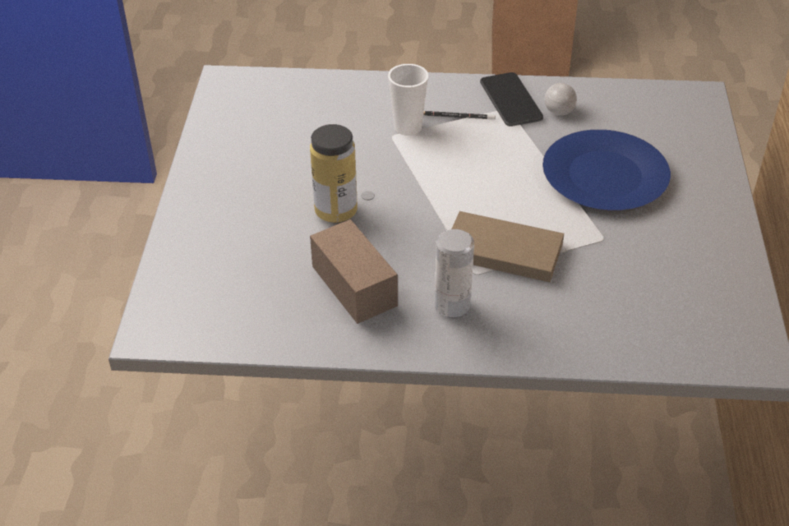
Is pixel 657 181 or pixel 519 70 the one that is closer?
pixel 657 181

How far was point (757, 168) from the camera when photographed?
121.75 inches

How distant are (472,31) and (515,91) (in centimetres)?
161.7

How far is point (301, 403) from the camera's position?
2512 mm

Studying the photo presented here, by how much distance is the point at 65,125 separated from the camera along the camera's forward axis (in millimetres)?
2936

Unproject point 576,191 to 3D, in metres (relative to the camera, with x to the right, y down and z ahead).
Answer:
(0.295, -0.115, 1.829)

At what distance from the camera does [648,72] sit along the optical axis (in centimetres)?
342.1

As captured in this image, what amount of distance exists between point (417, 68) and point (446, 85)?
0.16 m

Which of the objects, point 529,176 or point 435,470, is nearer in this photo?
point 529,176

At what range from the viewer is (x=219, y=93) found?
2.05 meters

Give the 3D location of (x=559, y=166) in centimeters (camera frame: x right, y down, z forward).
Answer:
(27.4, -16.1, 187.6)

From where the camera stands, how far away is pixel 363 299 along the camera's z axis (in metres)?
1.61

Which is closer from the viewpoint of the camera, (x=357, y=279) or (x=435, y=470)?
(x=357, y=279)

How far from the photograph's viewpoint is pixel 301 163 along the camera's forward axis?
1906 mm

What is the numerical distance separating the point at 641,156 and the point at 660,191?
0.318 ft

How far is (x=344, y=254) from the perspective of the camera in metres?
1.65

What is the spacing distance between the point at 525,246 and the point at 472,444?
825 millimetres
